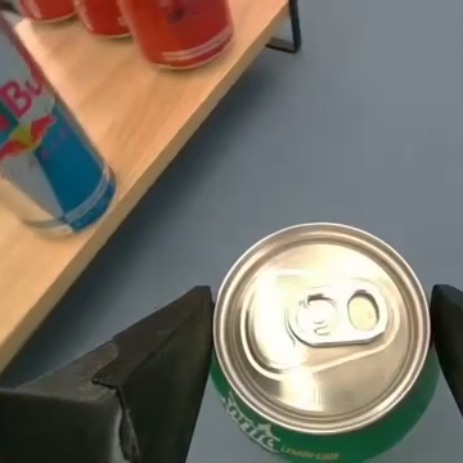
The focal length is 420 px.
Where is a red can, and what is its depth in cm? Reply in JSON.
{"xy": [181, 27], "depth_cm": 24.6}
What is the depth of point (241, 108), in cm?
31.1
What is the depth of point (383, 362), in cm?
9.4
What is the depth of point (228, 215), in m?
0.26
